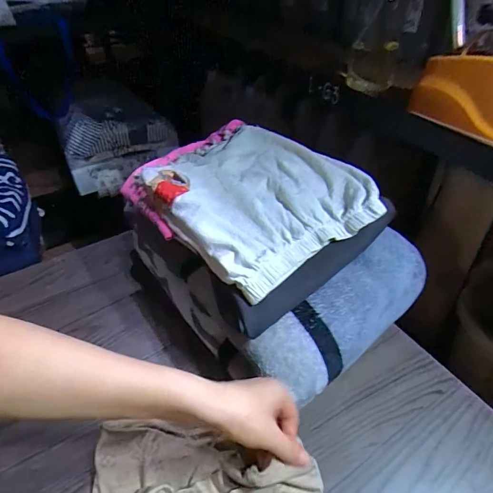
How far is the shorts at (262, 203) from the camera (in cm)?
52.8
